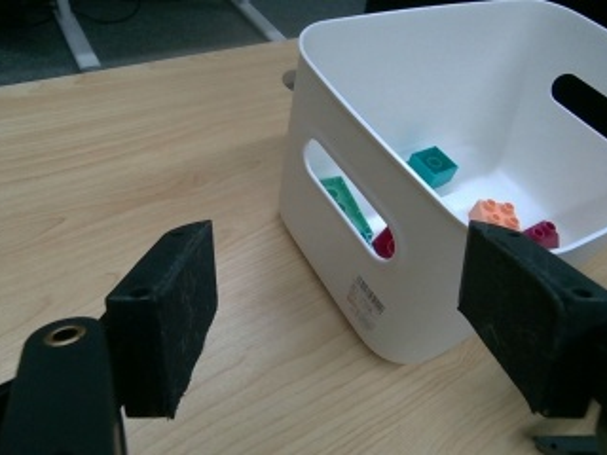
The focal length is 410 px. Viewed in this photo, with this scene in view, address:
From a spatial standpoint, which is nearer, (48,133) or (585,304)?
(585,304)

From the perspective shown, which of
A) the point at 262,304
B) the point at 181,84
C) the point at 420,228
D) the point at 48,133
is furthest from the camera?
the point at 181,84

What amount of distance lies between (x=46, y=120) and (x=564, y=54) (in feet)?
1.45

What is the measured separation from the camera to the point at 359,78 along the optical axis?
0.959 feet

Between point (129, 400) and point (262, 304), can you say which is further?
point (262, 304)

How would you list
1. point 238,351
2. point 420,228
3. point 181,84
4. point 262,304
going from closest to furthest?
point 420,228, point 238,351, point 262,304, point 181,84

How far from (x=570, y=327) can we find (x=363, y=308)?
0.19m

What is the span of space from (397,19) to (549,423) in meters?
0.28

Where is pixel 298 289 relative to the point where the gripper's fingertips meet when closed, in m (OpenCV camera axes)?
(-0.012, 0.037, 0.185)

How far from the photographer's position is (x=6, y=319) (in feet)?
0.81

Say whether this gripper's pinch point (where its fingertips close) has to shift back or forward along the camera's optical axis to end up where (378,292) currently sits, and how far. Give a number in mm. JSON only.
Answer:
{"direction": "forward", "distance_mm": 113}

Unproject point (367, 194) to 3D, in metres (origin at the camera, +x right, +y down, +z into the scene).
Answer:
(0.031, -0.016, 0.203)

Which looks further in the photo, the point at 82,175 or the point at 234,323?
the point at 82,175

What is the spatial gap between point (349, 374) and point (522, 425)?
0.384 ft

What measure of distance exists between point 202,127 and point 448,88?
0.22m

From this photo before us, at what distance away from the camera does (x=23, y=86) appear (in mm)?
378

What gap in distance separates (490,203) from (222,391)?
0.26m

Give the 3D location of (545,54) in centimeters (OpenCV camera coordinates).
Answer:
(20.3, -14.6, 34.5)

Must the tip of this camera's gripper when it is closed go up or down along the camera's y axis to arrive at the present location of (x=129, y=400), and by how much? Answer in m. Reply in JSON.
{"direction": "down", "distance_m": 0.023}

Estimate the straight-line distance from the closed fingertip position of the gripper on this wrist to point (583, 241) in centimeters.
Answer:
11.4

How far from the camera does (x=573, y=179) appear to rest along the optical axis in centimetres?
35.7

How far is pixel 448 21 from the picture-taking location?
11.65 inches

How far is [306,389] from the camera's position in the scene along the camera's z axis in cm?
25.5

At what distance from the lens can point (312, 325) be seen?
0.927 ft

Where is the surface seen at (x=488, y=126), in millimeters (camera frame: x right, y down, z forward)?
(179, -99, 400)

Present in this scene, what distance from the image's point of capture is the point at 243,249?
1.021ft

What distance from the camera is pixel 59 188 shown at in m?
0.32
